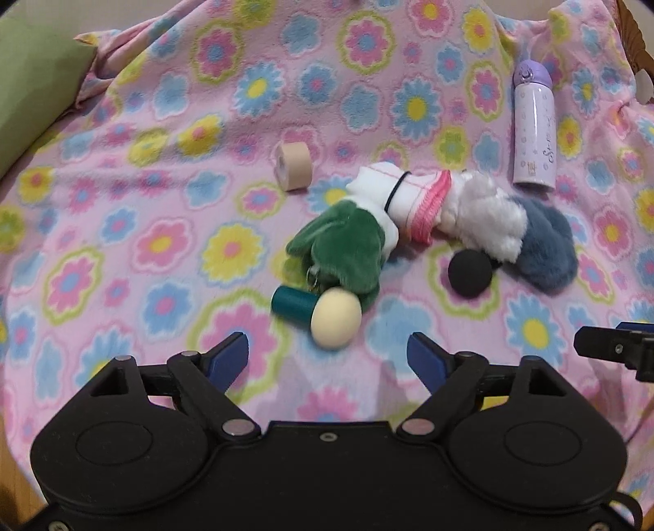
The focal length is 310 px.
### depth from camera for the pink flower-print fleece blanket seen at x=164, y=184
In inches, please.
11.2

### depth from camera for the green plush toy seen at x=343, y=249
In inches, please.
7.5

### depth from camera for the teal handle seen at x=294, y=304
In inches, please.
7.7

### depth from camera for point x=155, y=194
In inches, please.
11.0

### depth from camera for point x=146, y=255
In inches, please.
9.1

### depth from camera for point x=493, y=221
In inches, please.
8.3

